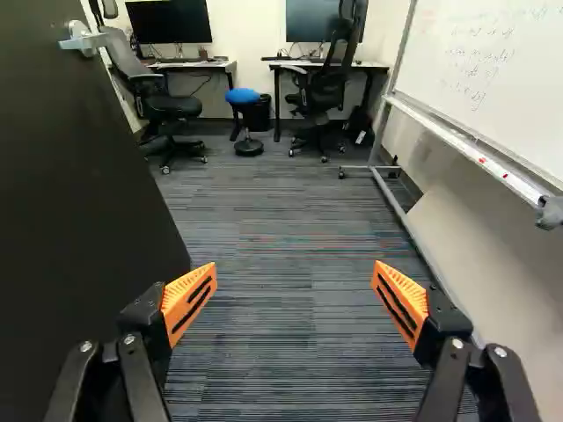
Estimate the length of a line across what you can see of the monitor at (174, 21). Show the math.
True size ≈ 79.5 cm
Opposite edges: (131, 22), (209, 21)
Size in the image = sqrt((209 - 131)^2 + (22 - 21)^2) = 78 px
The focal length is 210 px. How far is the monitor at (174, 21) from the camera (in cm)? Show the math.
Distance = focal length * true size / size in the image = 210 * 79.5 / 78 = 214.0 cm
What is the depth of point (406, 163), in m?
1.80
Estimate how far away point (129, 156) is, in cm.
67.1
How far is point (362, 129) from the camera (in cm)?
239.8
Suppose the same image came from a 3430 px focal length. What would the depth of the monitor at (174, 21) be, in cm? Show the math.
Distance = focal length * true size / size in the image = 3430 * 79.5 / 78 = 3496.0 cm
